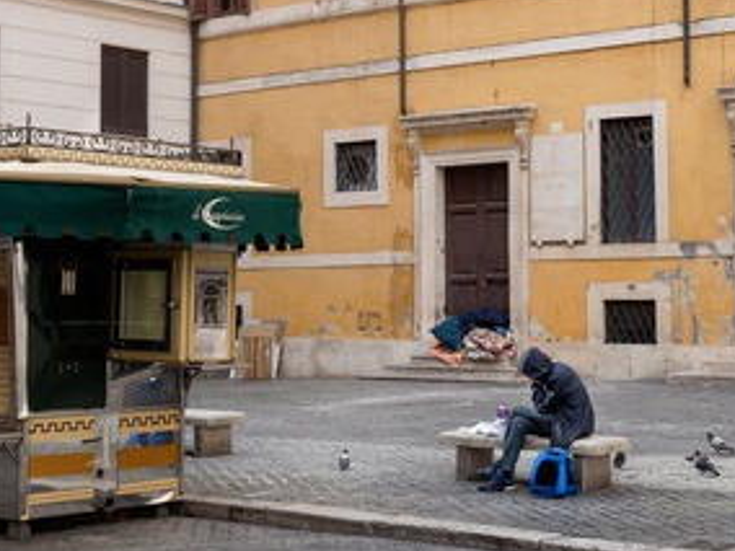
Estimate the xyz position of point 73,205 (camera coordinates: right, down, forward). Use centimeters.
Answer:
(-184, -44, 998)

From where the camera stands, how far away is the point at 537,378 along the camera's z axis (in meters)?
11.3

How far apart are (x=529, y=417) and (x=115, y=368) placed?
2970 mm

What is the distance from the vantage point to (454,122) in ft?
74.6

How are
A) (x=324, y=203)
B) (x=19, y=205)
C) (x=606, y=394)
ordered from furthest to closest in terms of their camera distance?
(x=324, y=203)
(x=606, y=394)
(x=19, y=205)

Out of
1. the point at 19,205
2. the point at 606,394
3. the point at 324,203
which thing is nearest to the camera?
the point at 19,205

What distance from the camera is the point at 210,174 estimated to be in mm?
11385

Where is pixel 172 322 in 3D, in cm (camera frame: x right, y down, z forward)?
(-133, 32, 1089)

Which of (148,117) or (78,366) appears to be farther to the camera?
(148,117)

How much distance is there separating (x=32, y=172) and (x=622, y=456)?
492cm

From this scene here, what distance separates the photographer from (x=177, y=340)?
427 inches

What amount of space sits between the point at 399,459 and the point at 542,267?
8.85 meters

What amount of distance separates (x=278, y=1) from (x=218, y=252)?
579 inches

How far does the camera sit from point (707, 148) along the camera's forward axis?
2023cm

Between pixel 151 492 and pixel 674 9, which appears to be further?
pixel 674 9

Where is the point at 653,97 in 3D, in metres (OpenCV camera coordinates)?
(3.79, -2.37, 20.78)

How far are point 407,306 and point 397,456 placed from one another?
9.85m

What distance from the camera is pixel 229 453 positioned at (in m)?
14.0

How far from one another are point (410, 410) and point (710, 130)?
555cm

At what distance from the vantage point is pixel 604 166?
21.4 metres

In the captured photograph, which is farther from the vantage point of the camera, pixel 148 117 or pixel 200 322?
pixel 148 117

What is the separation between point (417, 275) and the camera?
2322cm

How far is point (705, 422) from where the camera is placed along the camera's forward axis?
15939 millimetres
